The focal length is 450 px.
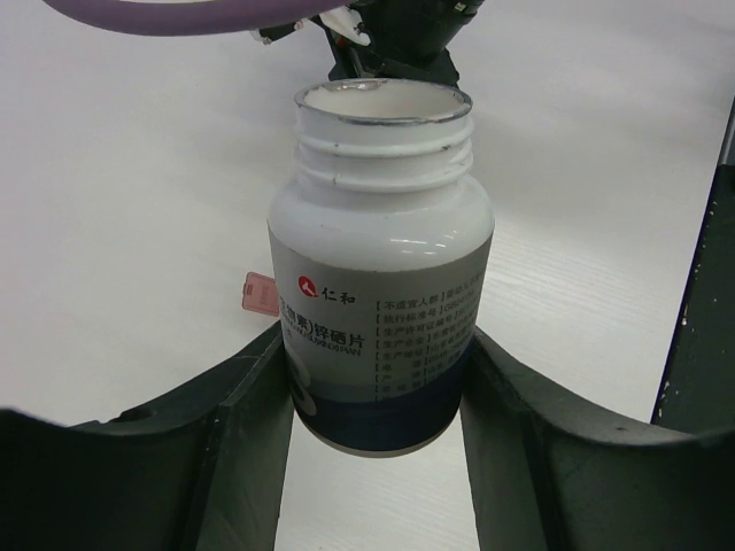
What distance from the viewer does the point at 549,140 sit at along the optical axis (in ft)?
1.314

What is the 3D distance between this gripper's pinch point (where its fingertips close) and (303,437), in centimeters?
23.4

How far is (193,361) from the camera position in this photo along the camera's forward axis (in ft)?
1.190

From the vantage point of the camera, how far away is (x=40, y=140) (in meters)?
0.405

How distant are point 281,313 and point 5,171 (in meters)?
0.441

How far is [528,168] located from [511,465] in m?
0.356

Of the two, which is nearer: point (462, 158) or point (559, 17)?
point (462, 158)

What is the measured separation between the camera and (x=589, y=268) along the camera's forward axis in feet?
1.234

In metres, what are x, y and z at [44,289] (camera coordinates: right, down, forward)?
(-0.279, 0.012, 0.376)

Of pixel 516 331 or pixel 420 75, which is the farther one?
pixel 516 331

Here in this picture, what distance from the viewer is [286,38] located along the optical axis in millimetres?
425

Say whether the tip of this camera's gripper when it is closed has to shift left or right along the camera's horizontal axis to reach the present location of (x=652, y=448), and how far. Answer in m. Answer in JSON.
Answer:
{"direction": "right", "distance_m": 0.025}

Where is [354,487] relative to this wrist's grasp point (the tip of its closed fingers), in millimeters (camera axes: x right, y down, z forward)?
(-16, 142, 193)

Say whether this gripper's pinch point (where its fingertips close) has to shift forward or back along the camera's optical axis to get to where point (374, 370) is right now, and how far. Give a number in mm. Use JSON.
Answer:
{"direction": "back", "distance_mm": 54}

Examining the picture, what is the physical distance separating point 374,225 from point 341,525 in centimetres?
32.4

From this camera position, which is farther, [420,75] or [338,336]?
[420,75]

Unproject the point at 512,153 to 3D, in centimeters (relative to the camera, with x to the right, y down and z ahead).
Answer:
(12.4, -11.0, 39.8)

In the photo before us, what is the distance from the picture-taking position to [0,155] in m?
0.403

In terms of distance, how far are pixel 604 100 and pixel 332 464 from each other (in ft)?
1.303

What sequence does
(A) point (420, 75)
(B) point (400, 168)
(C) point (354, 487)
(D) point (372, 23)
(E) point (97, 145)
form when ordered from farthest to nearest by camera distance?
(E) point (97, 145)
(C) point (354, 487)
(A) point (420, 75)
(D) point (372, 23)
(B) point (400, 168)

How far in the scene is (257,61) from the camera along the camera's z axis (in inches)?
16.56

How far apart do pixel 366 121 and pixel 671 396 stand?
386mm

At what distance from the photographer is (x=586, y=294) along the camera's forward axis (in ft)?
1.218

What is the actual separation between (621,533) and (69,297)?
431mm

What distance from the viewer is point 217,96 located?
413mm

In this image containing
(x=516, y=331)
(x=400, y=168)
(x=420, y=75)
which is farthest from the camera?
(x=516, y=331)

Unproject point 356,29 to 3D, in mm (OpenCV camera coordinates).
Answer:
(-10, -148, 267)
